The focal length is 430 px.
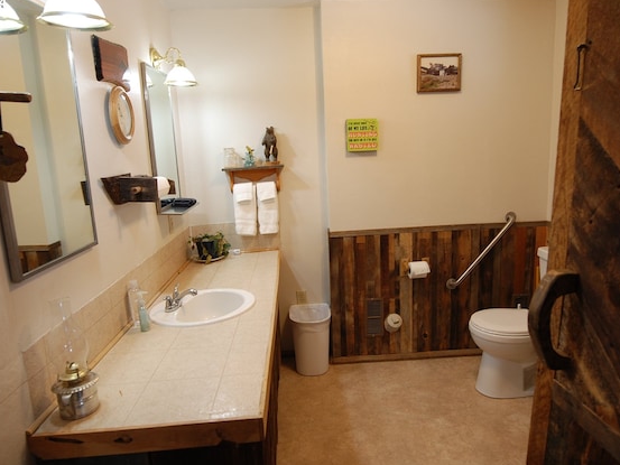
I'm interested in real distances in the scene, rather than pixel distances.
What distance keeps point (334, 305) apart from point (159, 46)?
79.6 inches

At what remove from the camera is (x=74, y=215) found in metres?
1.48

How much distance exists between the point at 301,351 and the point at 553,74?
2537mm

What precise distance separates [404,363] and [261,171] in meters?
1.72

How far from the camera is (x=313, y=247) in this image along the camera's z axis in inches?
124

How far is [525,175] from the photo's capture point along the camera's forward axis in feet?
9.78

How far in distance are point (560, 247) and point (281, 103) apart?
8.21 ft

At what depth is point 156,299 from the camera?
2151 millimetres

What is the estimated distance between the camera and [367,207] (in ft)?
9.74

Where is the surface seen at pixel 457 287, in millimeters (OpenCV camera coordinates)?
(1070, 397, 3079)

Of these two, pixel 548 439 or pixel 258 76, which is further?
pixel 258 76

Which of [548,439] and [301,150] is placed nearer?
[548,439]

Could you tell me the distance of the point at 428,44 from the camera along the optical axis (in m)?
2.79

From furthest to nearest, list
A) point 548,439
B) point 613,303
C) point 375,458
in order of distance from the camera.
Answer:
point 375,458 → point 548,439 → point 613,303

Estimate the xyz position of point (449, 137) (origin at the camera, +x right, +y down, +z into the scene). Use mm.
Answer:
(948, -649, 2908)

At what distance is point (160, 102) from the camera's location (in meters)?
2.54

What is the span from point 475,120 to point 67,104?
2443mm

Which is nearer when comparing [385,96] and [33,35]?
[33,35]

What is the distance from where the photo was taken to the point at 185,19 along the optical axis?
2.85 m

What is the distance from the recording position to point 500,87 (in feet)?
9.42

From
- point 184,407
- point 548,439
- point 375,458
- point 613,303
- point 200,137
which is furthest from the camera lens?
point 200,137

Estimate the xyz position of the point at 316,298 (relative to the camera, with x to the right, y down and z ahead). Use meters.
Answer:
(0.05, 0.50, 3.21)

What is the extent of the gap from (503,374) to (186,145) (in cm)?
256
